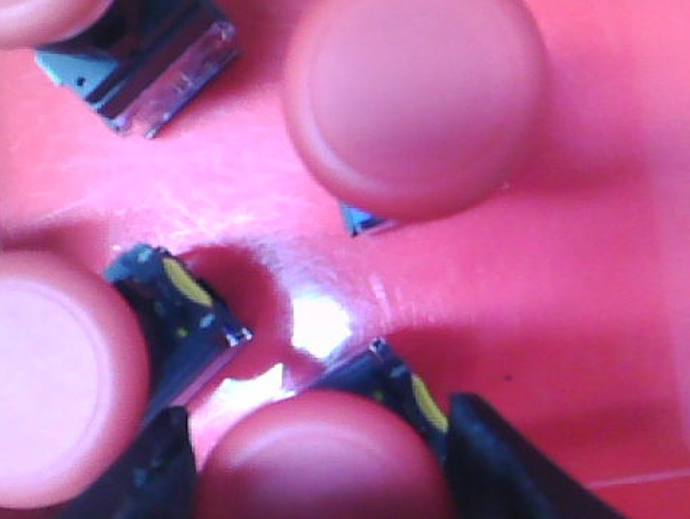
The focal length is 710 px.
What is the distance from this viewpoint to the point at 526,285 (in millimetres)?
178

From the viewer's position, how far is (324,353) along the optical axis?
0.586ft

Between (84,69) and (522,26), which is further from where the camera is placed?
(84,69)

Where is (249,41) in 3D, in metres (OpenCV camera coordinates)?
(-0.024, -0.055, 0.182)

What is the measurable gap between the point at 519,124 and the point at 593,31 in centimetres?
9.2

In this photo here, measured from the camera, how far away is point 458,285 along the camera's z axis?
0.585 ft

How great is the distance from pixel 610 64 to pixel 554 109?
0.017 m

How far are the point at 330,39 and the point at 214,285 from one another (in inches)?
3.59

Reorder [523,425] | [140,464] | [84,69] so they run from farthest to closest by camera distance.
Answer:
1. [523,425]
2. [84,69]
3. [140,464]

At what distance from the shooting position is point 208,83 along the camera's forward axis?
0.178m

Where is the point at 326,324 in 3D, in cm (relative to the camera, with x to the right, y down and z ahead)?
(-0.5, 1.6, 17.9)

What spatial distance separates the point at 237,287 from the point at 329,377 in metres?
0.037

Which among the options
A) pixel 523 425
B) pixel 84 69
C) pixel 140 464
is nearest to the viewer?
pixel 140 464

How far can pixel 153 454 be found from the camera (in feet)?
0.312

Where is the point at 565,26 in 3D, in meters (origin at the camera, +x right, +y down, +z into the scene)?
(0.054, -0.057, 0.179)

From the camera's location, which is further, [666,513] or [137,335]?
[666,513]

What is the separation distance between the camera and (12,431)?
0.104 m

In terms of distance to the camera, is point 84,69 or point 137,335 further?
point 84,69

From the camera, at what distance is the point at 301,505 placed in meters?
0.099

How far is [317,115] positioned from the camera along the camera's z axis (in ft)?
0.342

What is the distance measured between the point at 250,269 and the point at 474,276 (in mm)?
56

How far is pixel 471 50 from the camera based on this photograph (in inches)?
4.01

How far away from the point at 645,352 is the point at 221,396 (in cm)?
10.4
